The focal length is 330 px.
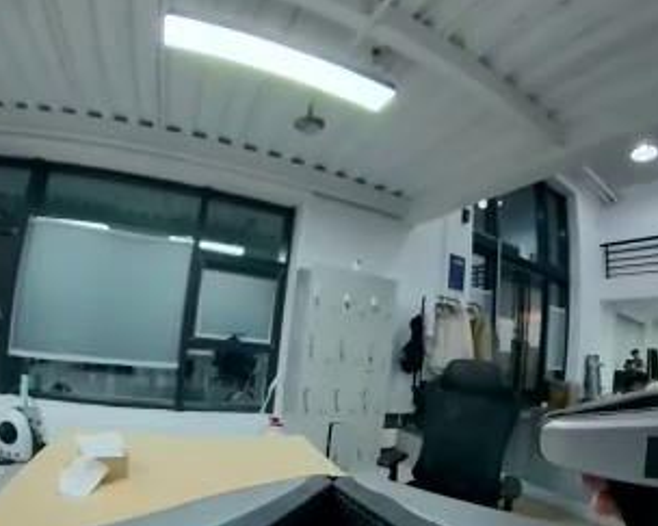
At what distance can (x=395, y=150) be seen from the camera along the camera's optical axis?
2.864 meters

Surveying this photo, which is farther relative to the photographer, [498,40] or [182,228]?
[182,228]

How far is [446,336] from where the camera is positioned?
3.522 m

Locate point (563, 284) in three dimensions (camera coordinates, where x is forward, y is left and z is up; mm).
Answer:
(5968, -4885, -308)

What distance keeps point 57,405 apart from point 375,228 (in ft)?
11.848

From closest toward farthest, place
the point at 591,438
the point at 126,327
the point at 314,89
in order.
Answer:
the point at 591,438, the point at 314,89, the point at 126,327

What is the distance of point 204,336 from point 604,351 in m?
8.297

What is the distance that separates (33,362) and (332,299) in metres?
2.816

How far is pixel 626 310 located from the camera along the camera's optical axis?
661.6 cm

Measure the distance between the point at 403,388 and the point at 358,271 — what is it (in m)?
1.507

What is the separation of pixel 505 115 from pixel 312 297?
192.8cm

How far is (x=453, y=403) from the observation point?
1.526 m

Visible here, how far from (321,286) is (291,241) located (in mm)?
922

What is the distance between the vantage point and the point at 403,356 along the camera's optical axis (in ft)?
11.170

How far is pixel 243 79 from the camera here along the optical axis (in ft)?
7.039

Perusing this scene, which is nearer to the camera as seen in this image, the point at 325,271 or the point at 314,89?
the point at 314,89

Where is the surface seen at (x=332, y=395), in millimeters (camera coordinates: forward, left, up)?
(2612, -29, -1120)

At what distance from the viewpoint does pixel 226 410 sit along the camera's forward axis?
2.952m

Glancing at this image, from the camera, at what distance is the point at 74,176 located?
271.0cm

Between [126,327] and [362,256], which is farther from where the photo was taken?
[362,256]

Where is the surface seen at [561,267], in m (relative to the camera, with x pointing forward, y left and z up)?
(6.011, -4.831, 0.049)

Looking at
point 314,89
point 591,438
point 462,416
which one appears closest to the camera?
point 591,438

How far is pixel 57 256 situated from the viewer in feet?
8.224
